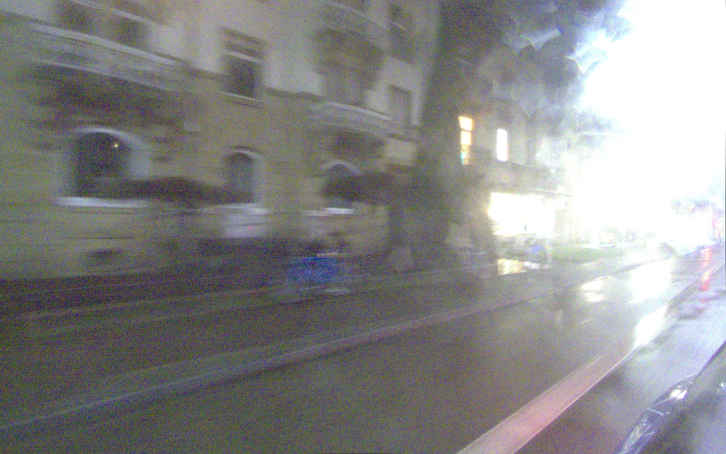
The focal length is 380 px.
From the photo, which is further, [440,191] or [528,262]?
[528,262]

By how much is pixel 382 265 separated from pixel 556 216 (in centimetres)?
2198

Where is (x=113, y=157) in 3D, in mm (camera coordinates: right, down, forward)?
(-9381, -2403, 14391)

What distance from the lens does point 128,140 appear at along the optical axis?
10207mm

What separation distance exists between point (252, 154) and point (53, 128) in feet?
17.6

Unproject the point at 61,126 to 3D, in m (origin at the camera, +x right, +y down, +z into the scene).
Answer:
(-7.20, -2.25, 9.11)

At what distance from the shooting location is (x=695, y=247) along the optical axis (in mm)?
27241

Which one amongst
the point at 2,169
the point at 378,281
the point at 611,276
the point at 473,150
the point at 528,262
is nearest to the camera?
the point at 378,281

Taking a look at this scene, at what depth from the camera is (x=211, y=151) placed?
1178cm

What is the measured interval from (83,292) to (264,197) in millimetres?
7434

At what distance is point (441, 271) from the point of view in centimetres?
930

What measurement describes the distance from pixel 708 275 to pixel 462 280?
864 centimetres

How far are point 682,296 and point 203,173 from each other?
12722 mm

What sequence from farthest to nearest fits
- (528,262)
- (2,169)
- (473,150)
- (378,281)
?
1. (473,150)
2. (528,262)
3. (2,169)
4. (378,281)

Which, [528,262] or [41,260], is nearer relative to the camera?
[41,260]

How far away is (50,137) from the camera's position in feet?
29.0

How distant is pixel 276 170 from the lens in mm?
13168

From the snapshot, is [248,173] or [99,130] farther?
[248,173]

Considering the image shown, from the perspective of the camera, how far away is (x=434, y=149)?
34.4 ft

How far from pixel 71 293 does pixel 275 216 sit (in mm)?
7609

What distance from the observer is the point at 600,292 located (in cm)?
872

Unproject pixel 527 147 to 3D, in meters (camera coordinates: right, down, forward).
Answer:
(11.04, -4.71, 24.42)

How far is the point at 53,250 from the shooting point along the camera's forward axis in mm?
8989
